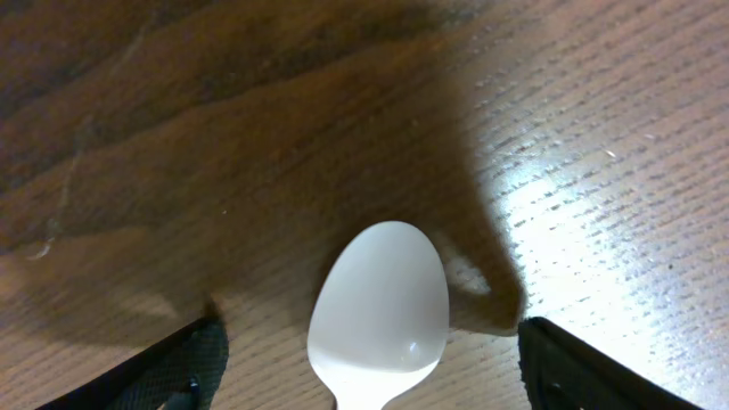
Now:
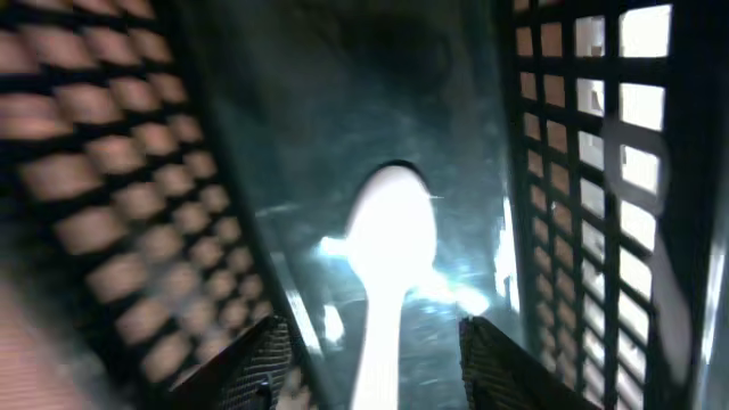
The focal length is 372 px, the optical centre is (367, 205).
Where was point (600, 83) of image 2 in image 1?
out of view
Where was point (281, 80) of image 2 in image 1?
out of view
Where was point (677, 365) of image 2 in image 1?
out of view
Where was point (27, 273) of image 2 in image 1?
out of view
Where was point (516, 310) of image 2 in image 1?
out of view
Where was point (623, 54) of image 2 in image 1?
out of view
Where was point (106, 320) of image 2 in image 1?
out of view
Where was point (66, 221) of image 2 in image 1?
out of view
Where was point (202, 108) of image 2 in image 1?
out of view
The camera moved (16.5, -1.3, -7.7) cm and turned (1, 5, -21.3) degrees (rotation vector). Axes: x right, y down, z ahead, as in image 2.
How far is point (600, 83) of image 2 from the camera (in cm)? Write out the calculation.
Match in image 1: out of view, so can't triangulate
Depth ≈ 7.6 cm
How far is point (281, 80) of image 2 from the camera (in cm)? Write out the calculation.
Match in image 1: out of view, so can't triangulate
Depth ≈ 12.8 cm
